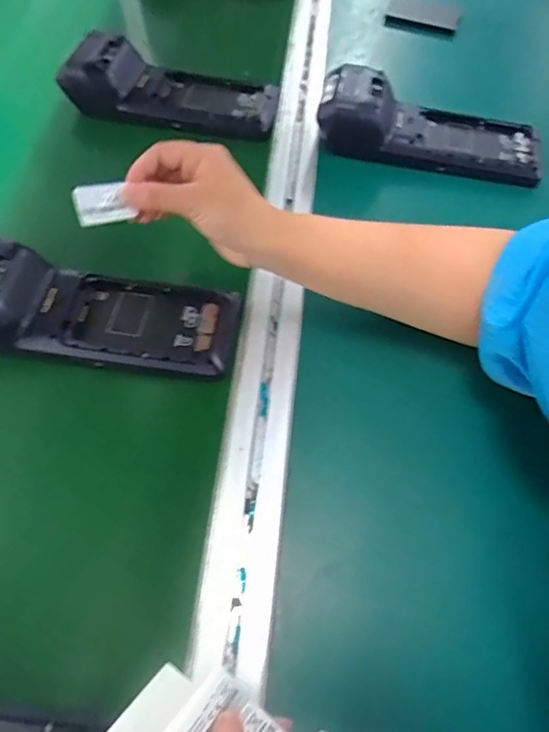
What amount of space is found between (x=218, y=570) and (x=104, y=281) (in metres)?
0.240

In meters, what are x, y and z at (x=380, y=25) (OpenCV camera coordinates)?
(0.133, -0.426, 0.660)

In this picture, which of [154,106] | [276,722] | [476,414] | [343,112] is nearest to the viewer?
[276,722]

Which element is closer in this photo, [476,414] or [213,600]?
[213,600]

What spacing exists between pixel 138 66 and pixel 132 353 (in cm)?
34.8

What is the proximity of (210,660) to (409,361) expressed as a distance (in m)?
0.245

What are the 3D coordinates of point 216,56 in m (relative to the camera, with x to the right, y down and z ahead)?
(-0.085, -0.452, 0.769)

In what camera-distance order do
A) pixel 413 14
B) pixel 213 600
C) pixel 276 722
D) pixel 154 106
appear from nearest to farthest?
pixel 276 722 → pixel 213 600 → pixel 154 106 → pixel 413 14

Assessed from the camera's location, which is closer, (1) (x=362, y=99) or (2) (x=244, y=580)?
(2) (x=244, y=580)

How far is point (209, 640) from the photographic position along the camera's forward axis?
321 mm

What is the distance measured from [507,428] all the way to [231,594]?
0.225 meters

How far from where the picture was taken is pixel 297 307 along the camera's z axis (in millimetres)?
445

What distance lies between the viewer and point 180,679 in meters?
0.270

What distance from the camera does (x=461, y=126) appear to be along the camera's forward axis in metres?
0.539

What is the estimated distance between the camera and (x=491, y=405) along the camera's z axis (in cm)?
38.4

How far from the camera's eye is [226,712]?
24.3cm

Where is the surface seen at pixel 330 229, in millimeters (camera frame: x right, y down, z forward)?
(39, -95, 368)

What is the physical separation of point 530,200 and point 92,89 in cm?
45.1

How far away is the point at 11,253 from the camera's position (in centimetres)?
39.9

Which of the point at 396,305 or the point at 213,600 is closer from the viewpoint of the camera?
the point at 213,600

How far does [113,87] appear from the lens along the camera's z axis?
53.7 cm

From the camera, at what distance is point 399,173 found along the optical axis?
525 millimetres

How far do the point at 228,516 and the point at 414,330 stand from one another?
0.643 feet
